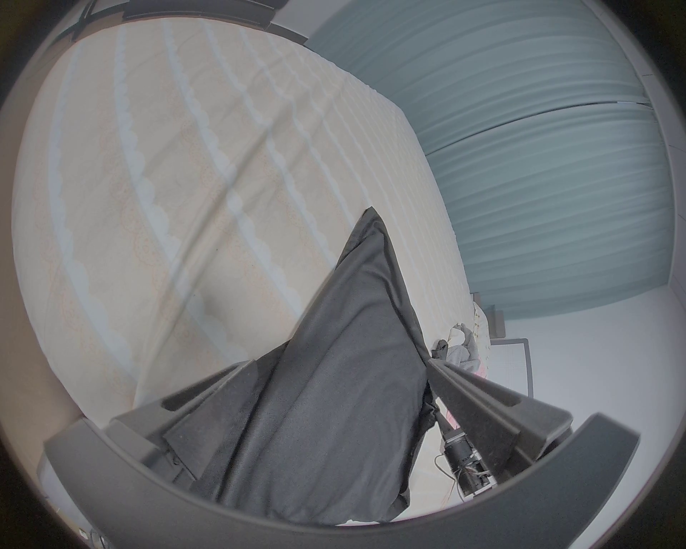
[request] distance camera the point at <305, 396>
[A] 9 centimeters
[B] 3 centimeters
[C] 5 centimeters
[D] 17 centimeters
[reply] [D]
[request] Estimate how far from the lens the point at <351, 266> is.
[A] 24 centimeters
[B] 37 centimeters
[reply] [A]
[request] How far is the point at <497, 242> from me, looking through this camera?
[A] 121 centimeters
[B] 77 centimeters
[reply] [A]
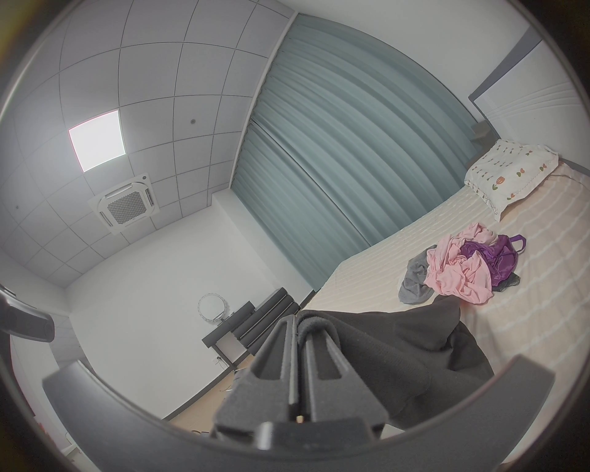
[request] distance camera the point at <214, 202>
[A] 79 centimeters
[B] 318 centimeters
[C] 159 centimeters
[reply] [B]
[request] Estimate how far from the lens the point at <298, 146> is.
[A] 847 centimeters
[B] 512 centimeters
[C] 310 centimeters
[D] 187 centimeters
[reply] [D]
[request] How far is the point at <158, 283> from me, looking through this camera?
[A] 76 centimeters
[B] 109 centimeters
[C] 156 centimeters
[D] 223 centimeters
[reply] [D]
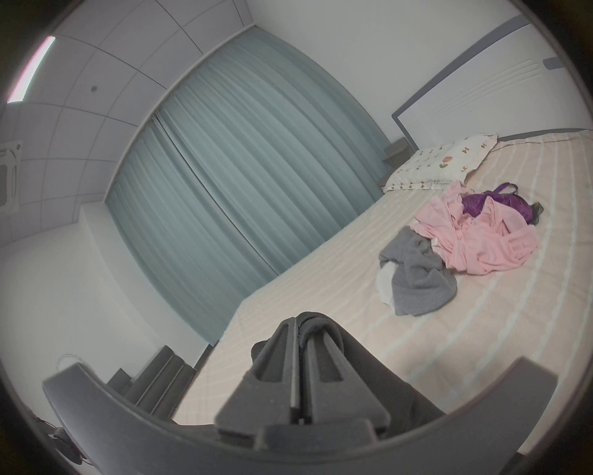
[request] distance camera the point at <336, 109>
[A] 125 centimeters
[B] 198 centimeters
[C] 314 centimeters
[D] 79 centimeters
[reply] [A]
[request] Estimate how far from the lens the point at <163, 194> is.
[A] 147 centimeters
[B] 68 centimeters
[C] 320 centimeters
[reply] [A]
[request] How far is the point at <184, 288> from me, looking through this camera?
[A] 172 centimeters
[B] 83 centimeters
[reply] [A]
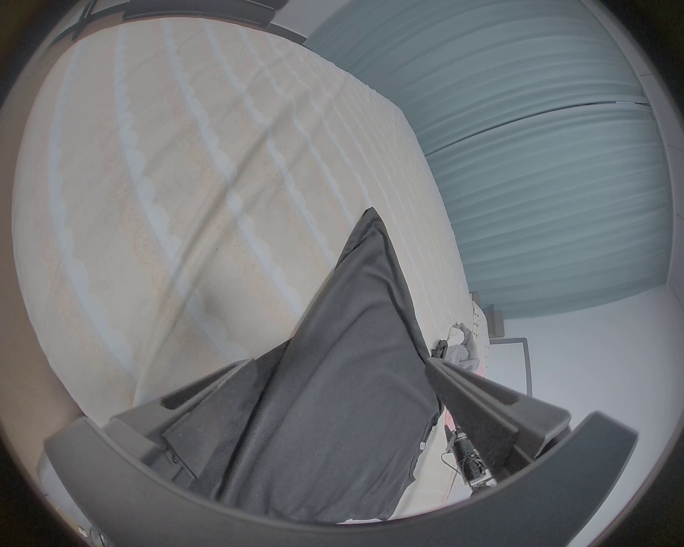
[request] distance camera the point at <281, 328>
[A] 9 centimeters
[B] 17 centimeters
[reply] [B]
[request] Estimate how far from the lens the point at <320, 193> is.
[A] 52 centimeters
[B] 24 centimeters
[reply] [B]
[request] How far is the point at <244, 275> from me, looking through this camera?
[A] 15 centimeters
[B] 7 centimeters
[reply] [A]
